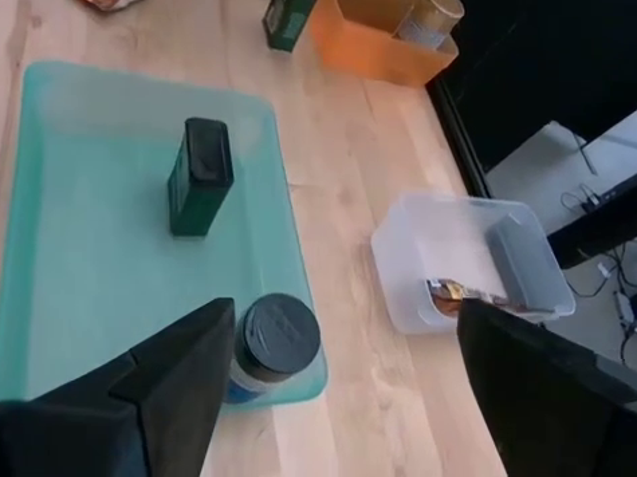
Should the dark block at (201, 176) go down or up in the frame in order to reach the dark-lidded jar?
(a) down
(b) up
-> (a)
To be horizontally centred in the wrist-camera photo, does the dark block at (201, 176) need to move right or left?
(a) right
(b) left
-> (a)
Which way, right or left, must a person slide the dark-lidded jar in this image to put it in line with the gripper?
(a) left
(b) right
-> (b)
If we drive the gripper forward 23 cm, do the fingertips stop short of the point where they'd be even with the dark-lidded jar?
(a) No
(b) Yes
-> (a)
